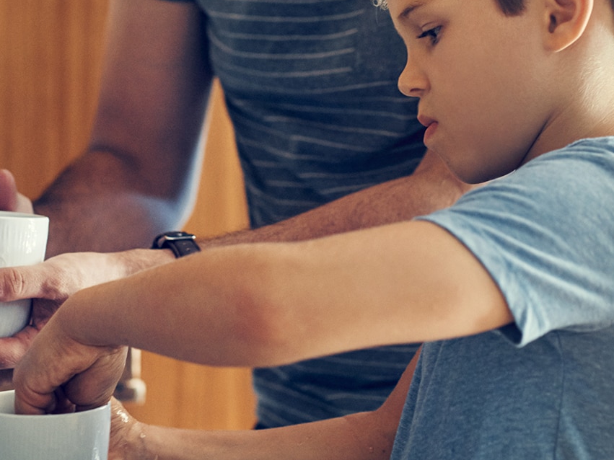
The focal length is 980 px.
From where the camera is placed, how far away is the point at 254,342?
44 centimetres

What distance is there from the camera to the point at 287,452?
0.76 meters

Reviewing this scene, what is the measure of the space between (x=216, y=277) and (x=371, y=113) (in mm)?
586

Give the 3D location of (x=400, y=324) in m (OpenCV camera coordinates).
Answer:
(0.04, 0.04, 0.44)

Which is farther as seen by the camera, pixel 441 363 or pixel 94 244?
pixel 94 244

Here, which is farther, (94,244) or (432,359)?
(94,244)

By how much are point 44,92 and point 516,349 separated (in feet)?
4.71

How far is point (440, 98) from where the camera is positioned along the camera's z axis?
65 cm

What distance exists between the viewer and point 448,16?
24.3 inches

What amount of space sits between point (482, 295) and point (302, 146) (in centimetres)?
62

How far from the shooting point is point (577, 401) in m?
0.54

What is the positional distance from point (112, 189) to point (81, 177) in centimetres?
4

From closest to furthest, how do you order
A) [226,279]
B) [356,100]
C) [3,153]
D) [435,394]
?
[226,279] → [435,394] → [356,100] → [3,153]

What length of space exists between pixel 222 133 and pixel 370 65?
945 mm

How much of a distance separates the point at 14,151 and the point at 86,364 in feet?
4.49

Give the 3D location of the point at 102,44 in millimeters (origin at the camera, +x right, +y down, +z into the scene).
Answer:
(-392, -358, 1841)

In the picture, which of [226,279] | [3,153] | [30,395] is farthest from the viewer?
[3,153]

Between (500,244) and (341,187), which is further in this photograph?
(341,187)

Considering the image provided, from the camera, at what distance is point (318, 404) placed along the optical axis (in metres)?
1.02

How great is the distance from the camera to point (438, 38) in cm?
63

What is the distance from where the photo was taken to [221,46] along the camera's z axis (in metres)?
1.10

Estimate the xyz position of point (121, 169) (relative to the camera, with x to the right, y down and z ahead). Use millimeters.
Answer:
(-225, -73, 1171)

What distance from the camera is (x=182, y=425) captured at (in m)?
1.92
